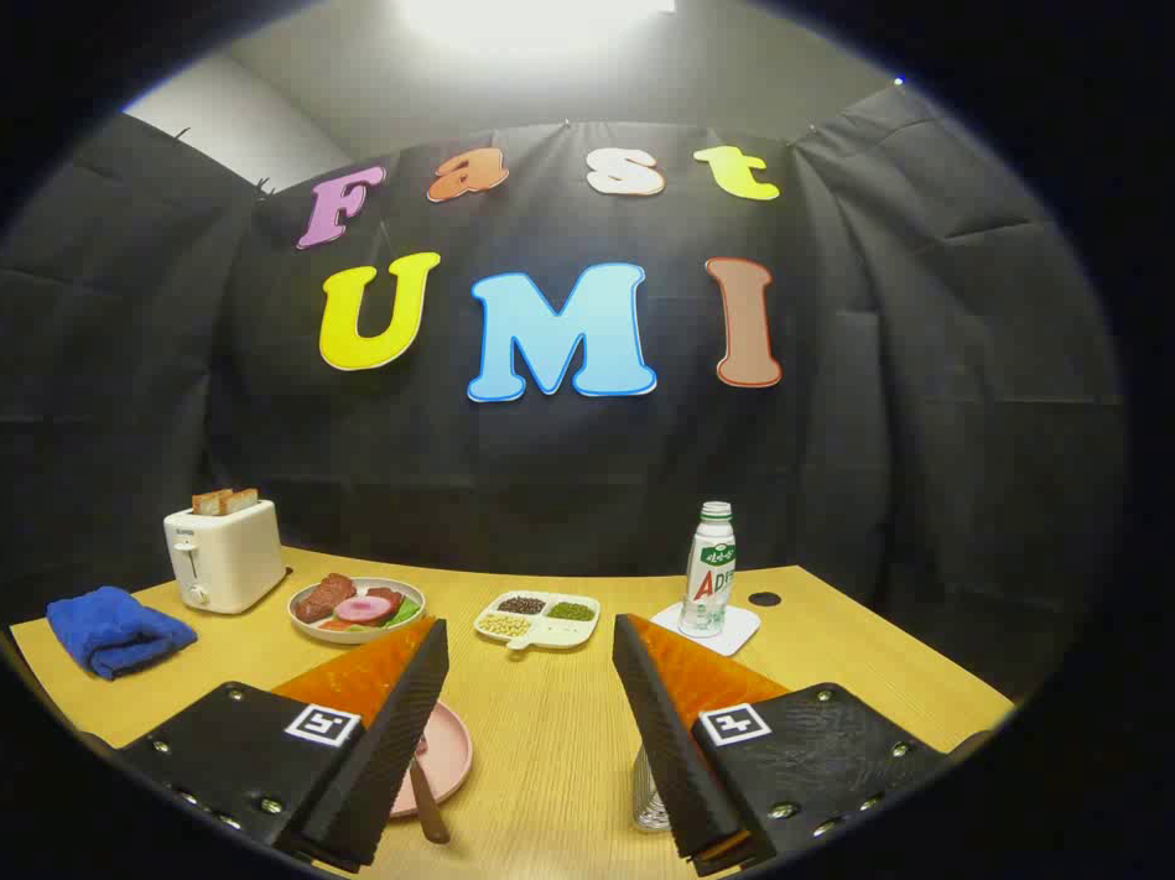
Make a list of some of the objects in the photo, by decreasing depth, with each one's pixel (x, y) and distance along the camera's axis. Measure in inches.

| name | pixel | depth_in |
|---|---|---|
| yellow letter | [341, 345] | 32.0 |
| blue letter | [598, 313] | 29.0 |
| white divided plate | [544, 631] | 19.7 |
| bowl of food | [338, 609] | 19.6 |
| white divided plate | [739, 624] | 18.8 |
| white bottle | [711, 565] | 17.6 |
| white toaster | [223, 565] | 17.4 |

